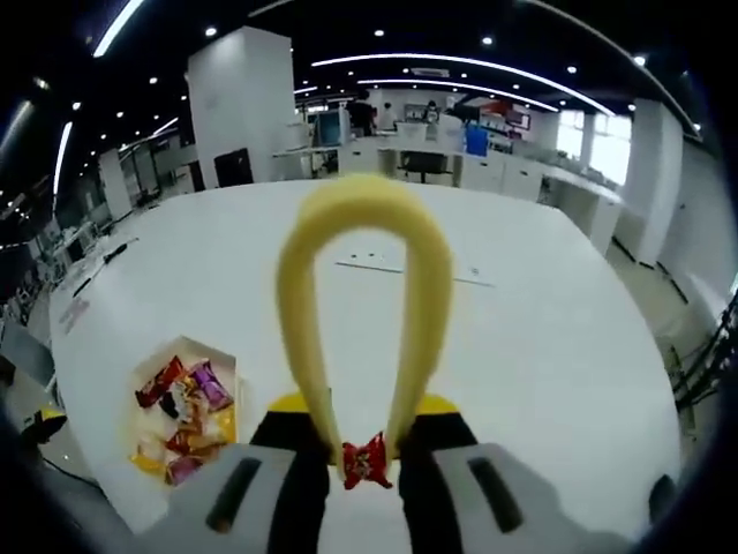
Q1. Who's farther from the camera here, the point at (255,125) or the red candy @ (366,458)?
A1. point at (255,125)

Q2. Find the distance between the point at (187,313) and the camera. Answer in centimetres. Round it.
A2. 35

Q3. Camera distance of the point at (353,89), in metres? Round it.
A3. 4.43

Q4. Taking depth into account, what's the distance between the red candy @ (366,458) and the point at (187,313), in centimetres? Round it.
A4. 41

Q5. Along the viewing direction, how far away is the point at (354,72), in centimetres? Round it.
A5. 414

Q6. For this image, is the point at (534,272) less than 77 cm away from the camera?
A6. yes

